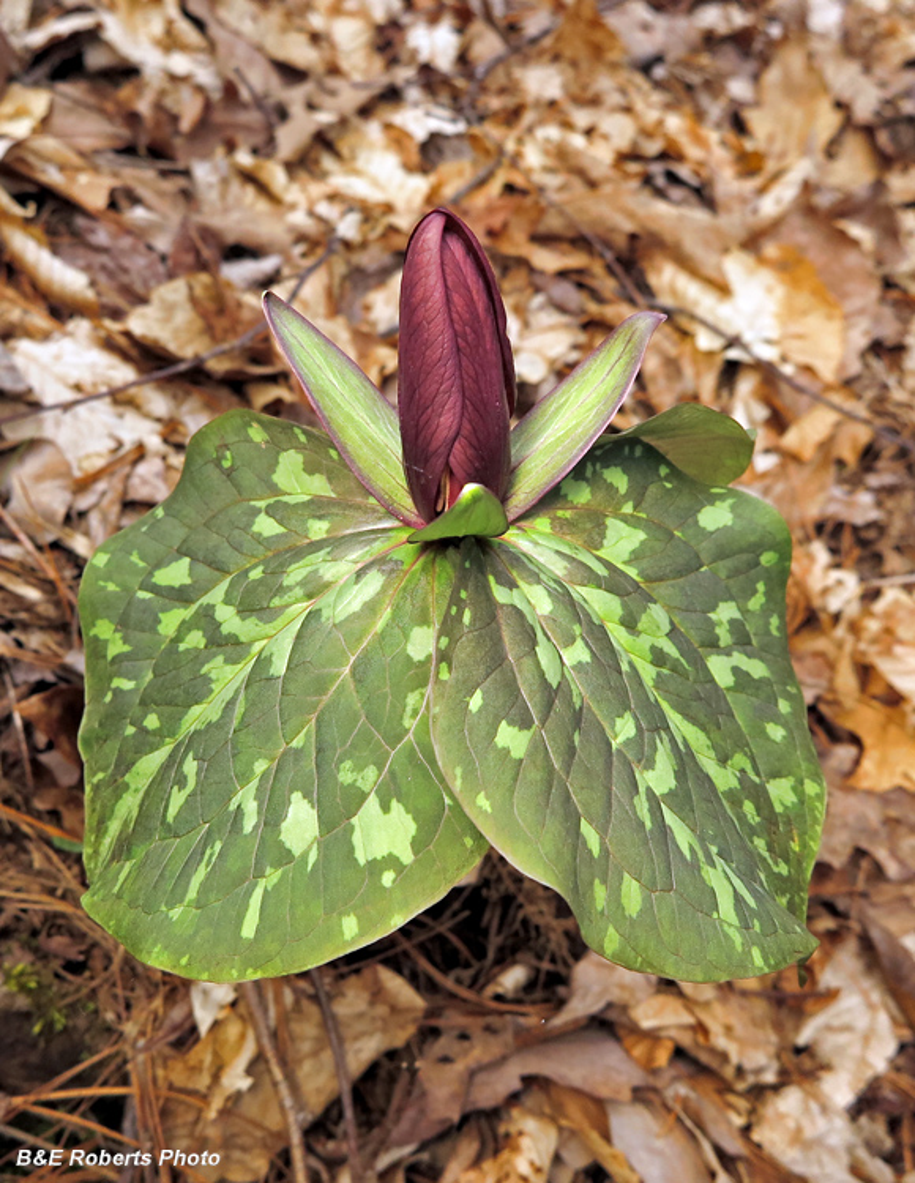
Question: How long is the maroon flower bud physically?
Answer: approximately 54 mm

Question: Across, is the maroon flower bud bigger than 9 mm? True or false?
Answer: true

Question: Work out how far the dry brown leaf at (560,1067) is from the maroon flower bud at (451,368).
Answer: approximately 177 mm

